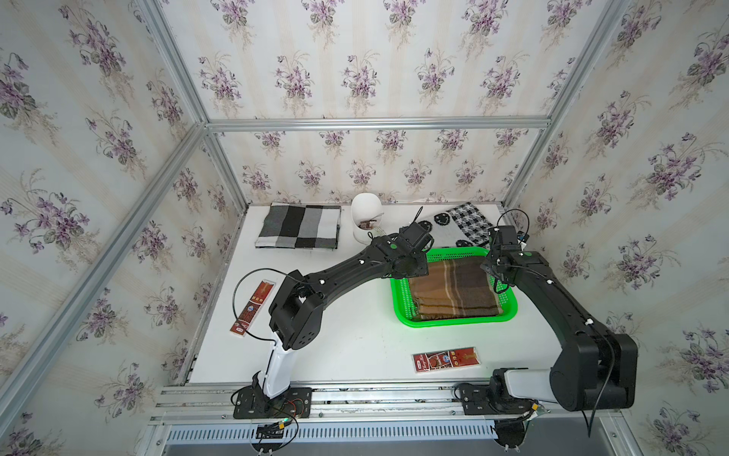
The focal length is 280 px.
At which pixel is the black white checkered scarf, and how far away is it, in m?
(286, 225), 1.122 m
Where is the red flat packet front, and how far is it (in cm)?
(464, 357), 80.9 cm
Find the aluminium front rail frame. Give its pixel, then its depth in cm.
(345, 413), 73.7 cm
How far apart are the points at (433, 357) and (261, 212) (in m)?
0.892
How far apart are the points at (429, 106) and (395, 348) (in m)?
0.805
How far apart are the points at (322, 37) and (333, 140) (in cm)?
33.2
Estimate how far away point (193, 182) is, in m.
0.932
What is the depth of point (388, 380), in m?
0.795
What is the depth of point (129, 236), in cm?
62.9
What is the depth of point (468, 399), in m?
0.746
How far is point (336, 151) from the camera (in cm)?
107.9
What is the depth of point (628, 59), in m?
0.721
